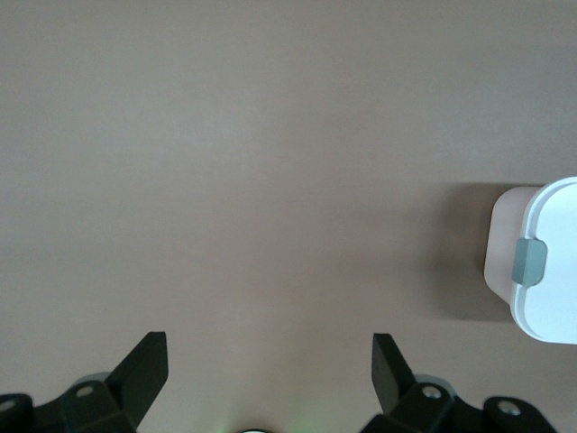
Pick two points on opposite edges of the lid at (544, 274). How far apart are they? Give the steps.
True size: about 22.1 cm
Endpoints: (544, 187), (544, 340)
Size in pixels = 340 - 187 = 153 px
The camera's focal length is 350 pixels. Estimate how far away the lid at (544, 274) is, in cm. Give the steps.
Distance from the camera = focal length * true size / size in pixels = 350 * 22.1 / 153 = 50.6 cm
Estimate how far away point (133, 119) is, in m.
0.611
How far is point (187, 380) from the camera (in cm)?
68.9
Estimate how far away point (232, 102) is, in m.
0.603
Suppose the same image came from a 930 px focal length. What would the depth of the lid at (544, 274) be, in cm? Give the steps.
Distance from the camera = focal length * true size / size in pixels = 930 * 22.1 / 153 = 134.3 cm
